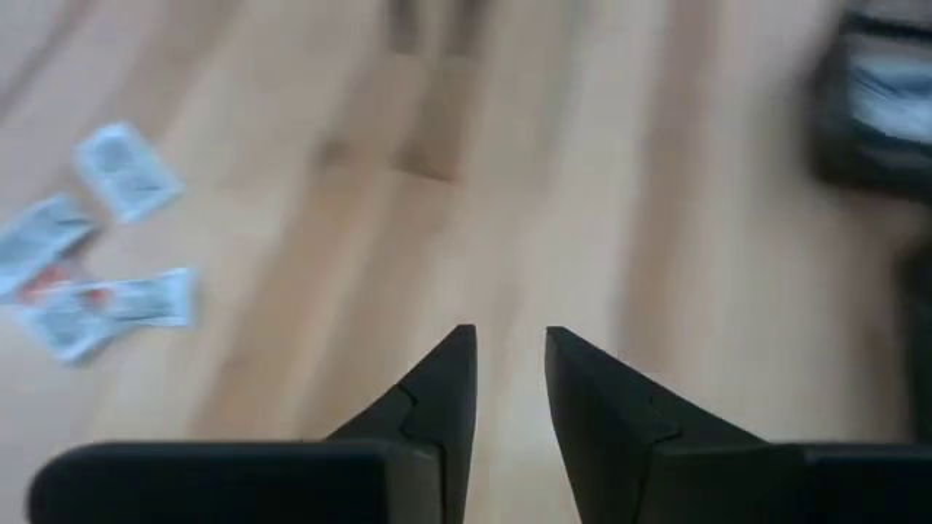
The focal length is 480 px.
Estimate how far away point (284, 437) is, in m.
0.208
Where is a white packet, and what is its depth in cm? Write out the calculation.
Location: (124, 172)
Opposite edges: (98, 195), (153, 149)
Size in the image = √((153 - 98)² + (195 - 149)²) = 72 px
Physical size ≈ 3.7 cm
Depth = focal length · physical size / size in the image = 480 · 3.7 / 72 = 24.7 cm
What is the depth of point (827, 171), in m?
0.251
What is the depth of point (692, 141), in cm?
26.9
